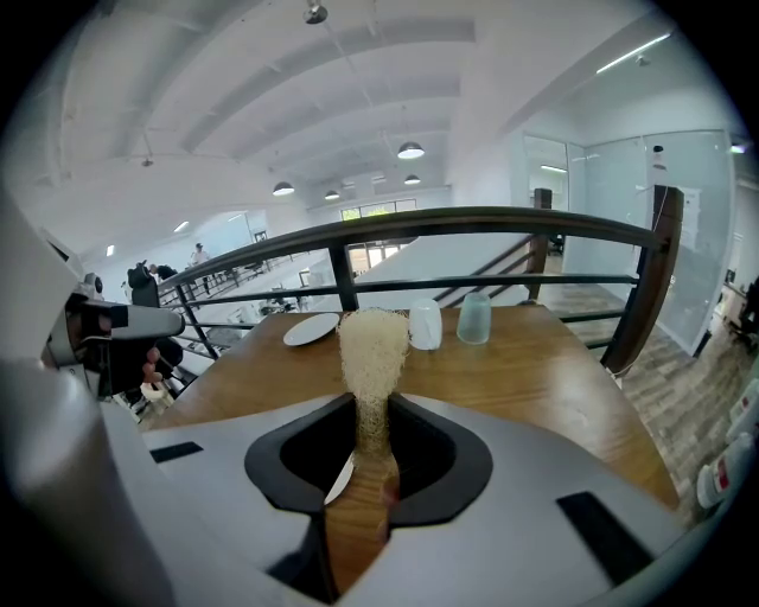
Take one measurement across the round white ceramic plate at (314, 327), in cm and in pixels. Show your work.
Real span: about 17.5 cm
Edge pixels: (284, 342), (339, 315)
Span in the image = sqrt((339 - 284)^2 + (342 - 315)^2) = 61 px
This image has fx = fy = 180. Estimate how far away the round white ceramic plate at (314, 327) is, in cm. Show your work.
Distance from the camera = focal length * real span / span in the image = 180 * 17.5 / 61 = 51.6 cm
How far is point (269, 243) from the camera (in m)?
0.60
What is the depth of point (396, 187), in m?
4.58
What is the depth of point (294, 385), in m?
0.33
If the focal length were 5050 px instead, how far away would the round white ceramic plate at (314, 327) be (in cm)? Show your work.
Distance from the camera = focal length * real span / span in the image = 5050 * 17.5 / 61 = 1448.8 cm
